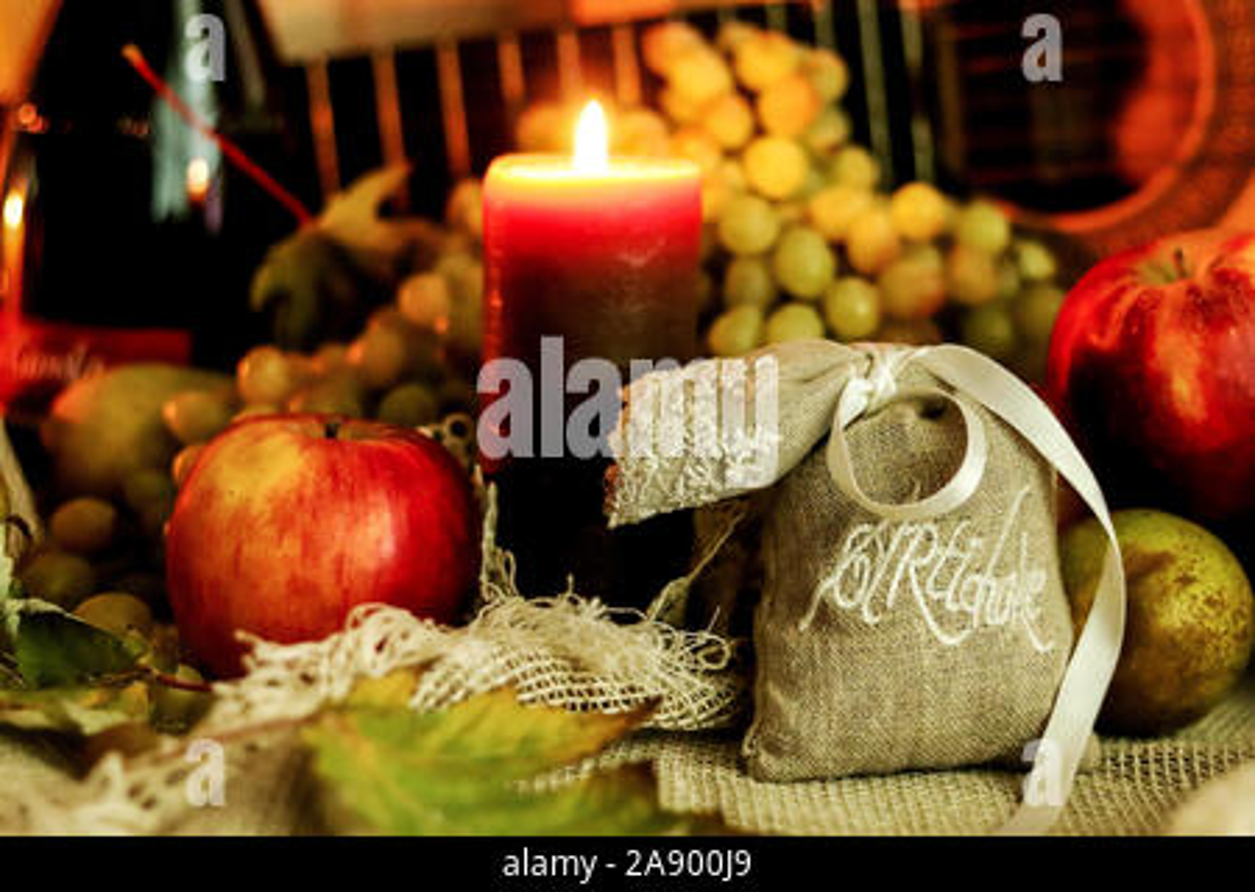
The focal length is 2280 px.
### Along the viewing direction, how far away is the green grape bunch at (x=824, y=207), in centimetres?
71

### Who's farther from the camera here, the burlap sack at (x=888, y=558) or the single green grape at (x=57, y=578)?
single green grape

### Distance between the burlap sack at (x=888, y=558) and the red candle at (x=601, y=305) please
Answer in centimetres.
11

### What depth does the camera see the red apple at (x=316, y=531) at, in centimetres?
58

